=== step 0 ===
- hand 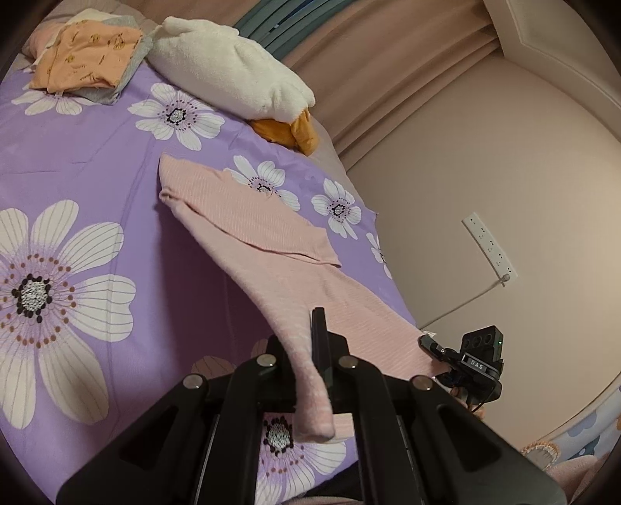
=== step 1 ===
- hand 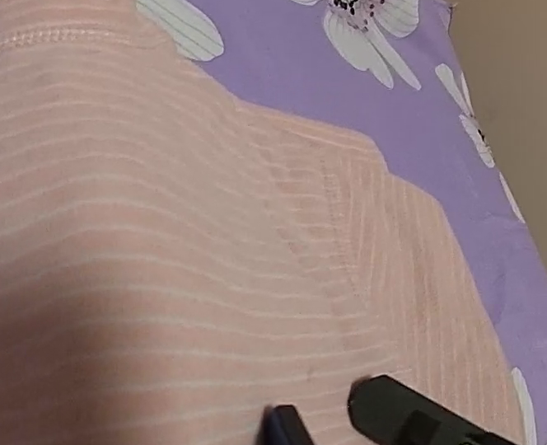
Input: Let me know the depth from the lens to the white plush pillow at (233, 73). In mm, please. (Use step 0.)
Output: approximately 422 mm
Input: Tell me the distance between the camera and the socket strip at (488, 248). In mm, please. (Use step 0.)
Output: approximately 945 mm
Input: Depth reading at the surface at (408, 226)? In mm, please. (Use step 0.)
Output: approximately 1302 mm
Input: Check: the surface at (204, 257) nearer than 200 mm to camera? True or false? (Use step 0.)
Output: false
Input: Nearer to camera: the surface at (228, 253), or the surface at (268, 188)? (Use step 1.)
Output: the surface at (228, 253)
